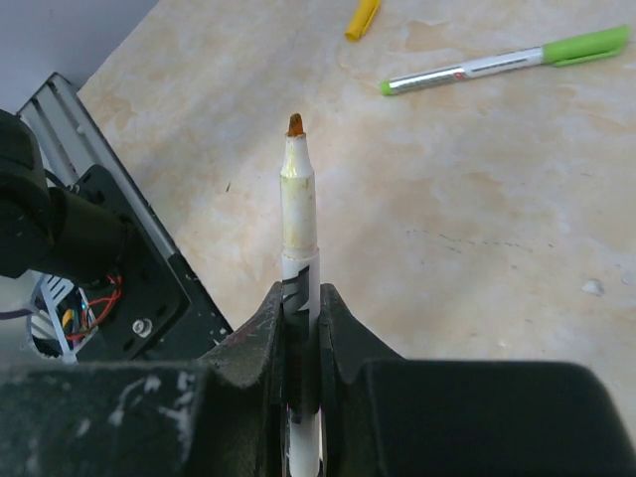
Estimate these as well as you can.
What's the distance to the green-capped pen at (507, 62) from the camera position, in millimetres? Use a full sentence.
The green-capped pen at (507, 62) appears at a camera distance of 237 mm.
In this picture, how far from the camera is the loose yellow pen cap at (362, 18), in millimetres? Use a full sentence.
From the viewpoint of this photo, the loose yellow pen cap at (362, 18) is 298 mm away.
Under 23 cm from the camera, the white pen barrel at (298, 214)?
yep
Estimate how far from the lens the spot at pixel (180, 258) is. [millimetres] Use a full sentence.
Seen from the camera, the spot at pixel (180, 258) lies at a depth of 303 mm.
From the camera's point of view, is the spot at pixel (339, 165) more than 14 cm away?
yep
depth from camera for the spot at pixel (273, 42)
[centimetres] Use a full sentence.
In this image, the depth of the spot at pixel (273, 42) is roughly 34 cm.
